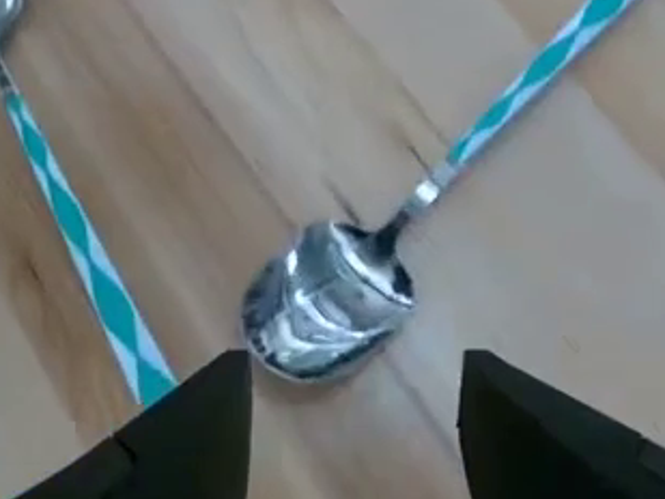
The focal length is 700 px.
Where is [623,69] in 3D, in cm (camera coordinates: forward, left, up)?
(21.8, -8.8, 5.5)

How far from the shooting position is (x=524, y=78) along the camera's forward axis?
0.671 ft

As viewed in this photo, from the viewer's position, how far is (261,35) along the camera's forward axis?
0.22 metres

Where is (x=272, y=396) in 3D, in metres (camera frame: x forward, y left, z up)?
(0.180, 0.016, -0.038)

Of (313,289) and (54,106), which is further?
(54,106)

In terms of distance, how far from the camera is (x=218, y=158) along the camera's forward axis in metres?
0.20

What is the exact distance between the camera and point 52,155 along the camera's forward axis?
7.96 inches

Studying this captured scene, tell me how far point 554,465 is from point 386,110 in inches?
5.88

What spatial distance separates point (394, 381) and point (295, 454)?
0.03 meters

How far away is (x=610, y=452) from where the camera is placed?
7.4 centimetres

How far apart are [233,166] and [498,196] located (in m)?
0.08

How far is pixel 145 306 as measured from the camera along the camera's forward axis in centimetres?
18.7

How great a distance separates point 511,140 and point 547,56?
2.6cm

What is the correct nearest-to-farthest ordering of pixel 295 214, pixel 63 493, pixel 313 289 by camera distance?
pixel 63 493 < pixel 313 289 < pixel 295 214

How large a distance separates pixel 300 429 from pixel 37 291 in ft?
0.27

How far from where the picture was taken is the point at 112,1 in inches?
8.75

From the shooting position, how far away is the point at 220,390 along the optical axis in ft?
0.28

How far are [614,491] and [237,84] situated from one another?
17.3 centimetres

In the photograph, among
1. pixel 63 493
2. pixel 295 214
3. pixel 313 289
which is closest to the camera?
pixel 63 493

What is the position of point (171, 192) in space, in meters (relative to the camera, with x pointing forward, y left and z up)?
(0.199, 0.047, 0.016)

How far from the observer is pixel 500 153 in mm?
207

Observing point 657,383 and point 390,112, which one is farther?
point 390,112

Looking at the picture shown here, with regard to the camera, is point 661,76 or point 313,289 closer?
point 313,289
